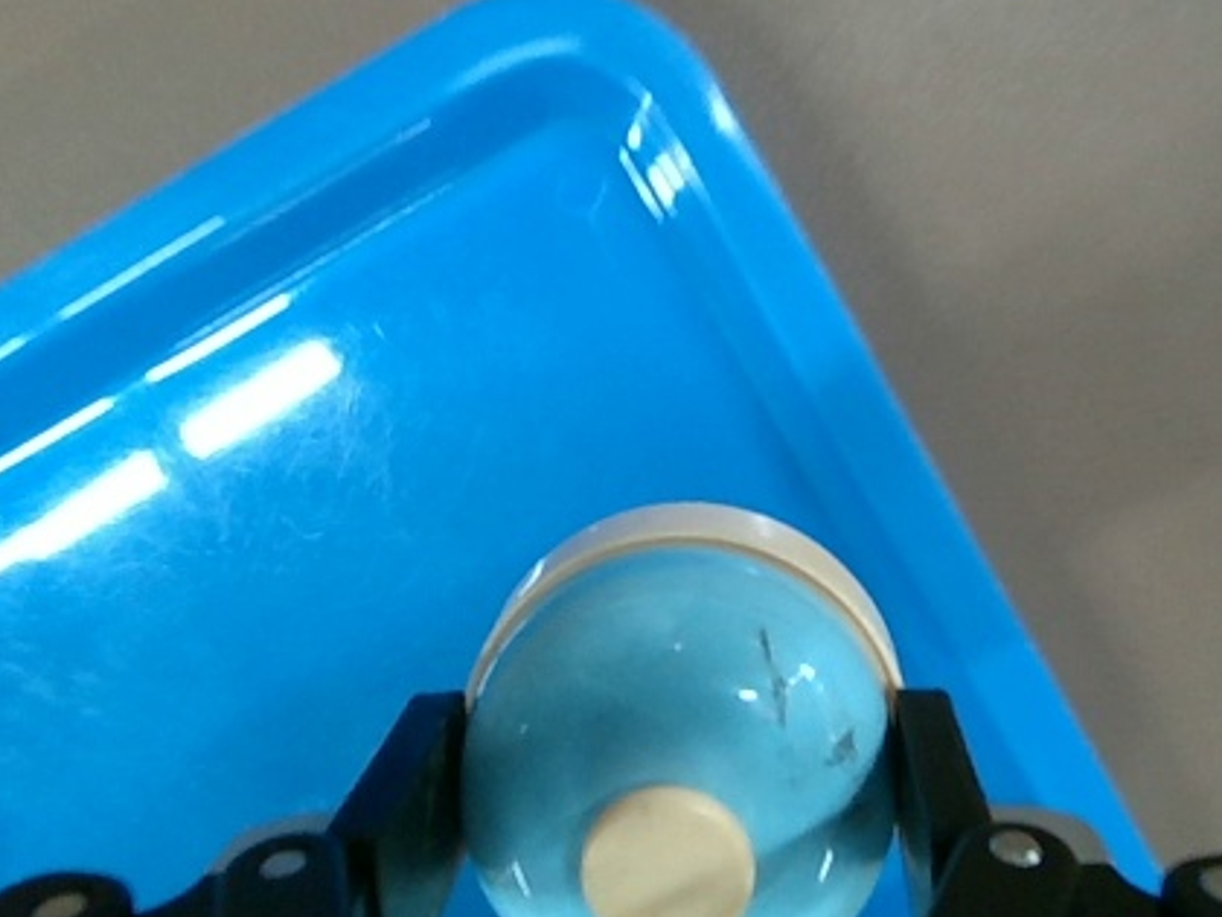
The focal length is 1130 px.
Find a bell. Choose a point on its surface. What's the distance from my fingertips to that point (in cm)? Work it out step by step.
Where the fingertips would meet: at (676, 741), depth ~ 16.4 cm
Bell: at (670, 764), depth ~ 12.7 cm
Forward = object depth - fingertip depth = 12.7 - 16.4 = -3.7 cm
Right of the fingertips ~ 0.2 cm
Down from the fingertips ~ -1.1 cm
Straight-line distance = sqrt(forward**2 + right**2 + down**2) = sqrt((-3.7)**2 + 0.2**2 + (-1.1)**2) = 3.9 cm
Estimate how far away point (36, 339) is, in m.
0.221
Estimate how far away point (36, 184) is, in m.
0.253
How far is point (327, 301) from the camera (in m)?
0.254
